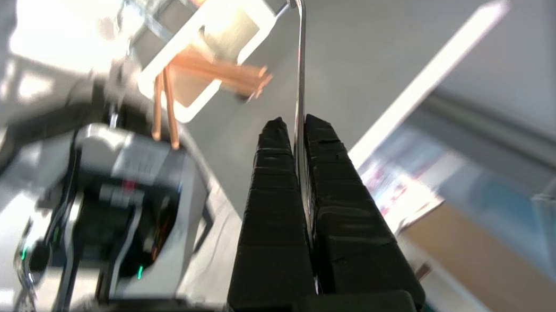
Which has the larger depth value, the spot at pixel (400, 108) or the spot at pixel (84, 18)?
The spot at pixel (84, 18)
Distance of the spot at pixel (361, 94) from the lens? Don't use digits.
Thirty-seven centimetres
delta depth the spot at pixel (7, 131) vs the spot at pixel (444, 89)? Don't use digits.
Twenty-one centimetres
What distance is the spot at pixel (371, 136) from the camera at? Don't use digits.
Thirty-four centimetres
